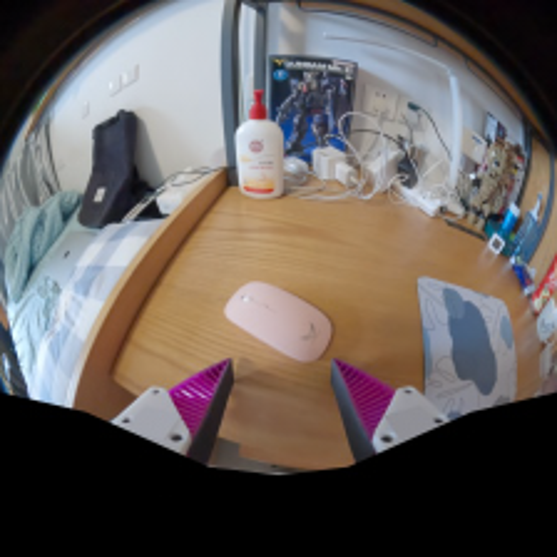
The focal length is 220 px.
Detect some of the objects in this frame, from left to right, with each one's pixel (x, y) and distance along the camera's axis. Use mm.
1. white pump bottle: [259, 142], 300 mm
2. pink computer mouse: [297, 329], 212 mm
3. white power adapter: [324, 160], 415 mm
4. white power adapter: [344, 172], 407 mm
5. white power adapter: [379, 165], 368 mm
6. white power strip: [416, 197], 388 mm

